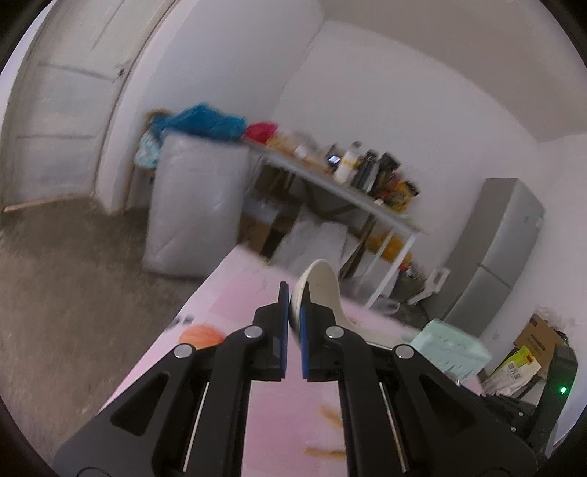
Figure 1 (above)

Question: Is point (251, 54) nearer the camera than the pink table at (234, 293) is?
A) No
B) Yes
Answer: A) No

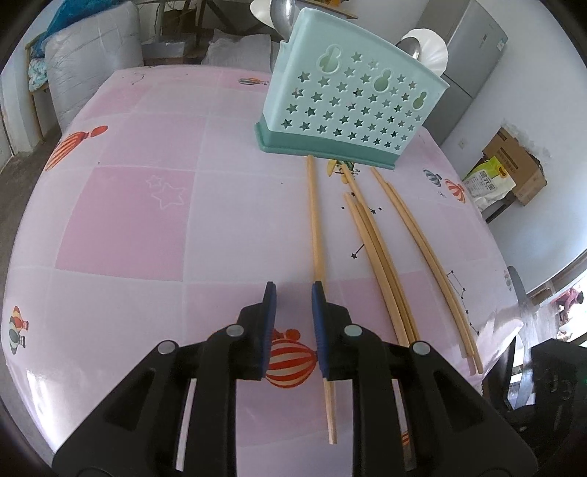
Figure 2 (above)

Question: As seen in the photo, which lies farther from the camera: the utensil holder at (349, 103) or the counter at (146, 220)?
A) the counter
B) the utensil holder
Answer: B) the utensil holder

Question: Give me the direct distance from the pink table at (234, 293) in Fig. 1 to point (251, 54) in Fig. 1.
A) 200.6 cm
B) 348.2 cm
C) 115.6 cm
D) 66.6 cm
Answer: A) 200.6 cm

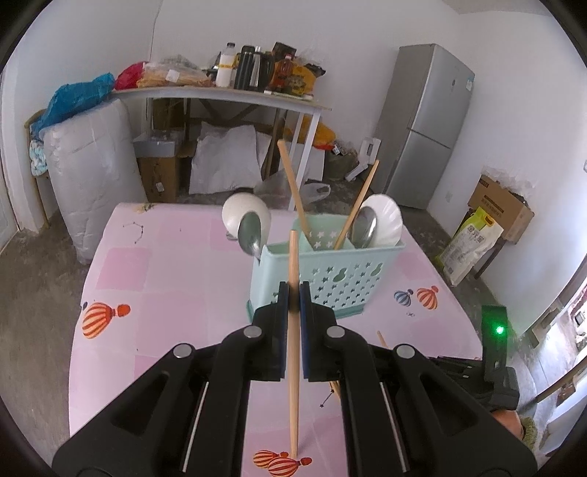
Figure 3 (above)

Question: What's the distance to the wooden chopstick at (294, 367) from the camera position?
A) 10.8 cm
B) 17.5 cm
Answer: A) 10.8 cm

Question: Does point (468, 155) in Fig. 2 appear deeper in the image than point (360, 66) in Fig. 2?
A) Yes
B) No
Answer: A) Yes

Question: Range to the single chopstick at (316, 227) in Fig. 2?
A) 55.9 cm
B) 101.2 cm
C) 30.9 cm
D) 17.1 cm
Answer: D) 17.1 cm

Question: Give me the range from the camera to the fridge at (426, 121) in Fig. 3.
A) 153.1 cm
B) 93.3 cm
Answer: A) 153.1 cm

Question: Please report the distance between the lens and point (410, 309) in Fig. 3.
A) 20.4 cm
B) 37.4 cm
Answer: B) 37.4 cm

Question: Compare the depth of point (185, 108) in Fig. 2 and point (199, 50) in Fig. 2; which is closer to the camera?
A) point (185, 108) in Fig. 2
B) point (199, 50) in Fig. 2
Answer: A) point (185, 108) in Fig. 2

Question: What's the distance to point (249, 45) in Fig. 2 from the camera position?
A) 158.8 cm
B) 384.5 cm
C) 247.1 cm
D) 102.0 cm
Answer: D) 102.0 cm

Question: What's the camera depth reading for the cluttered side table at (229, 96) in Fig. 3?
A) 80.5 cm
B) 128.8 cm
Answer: A) 80.5 cm

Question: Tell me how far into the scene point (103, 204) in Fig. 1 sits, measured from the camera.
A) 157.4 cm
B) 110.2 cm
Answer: B) 110.2 cm

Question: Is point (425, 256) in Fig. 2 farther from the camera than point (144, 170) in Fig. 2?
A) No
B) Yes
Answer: B) Yes

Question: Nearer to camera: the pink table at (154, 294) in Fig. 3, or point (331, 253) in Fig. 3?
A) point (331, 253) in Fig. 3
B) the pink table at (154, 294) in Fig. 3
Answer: A) point (331, 253) in Fig. 3

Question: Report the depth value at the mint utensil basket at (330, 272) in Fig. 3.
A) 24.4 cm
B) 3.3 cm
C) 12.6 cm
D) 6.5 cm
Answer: A) 24.4 cm

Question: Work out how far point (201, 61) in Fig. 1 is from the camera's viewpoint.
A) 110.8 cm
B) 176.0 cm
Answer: A) 110.8 cm

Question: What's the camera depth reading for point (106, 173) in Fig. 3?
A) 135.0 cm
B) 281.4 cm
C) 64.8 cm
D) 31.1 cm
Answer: C) 64.8 cm

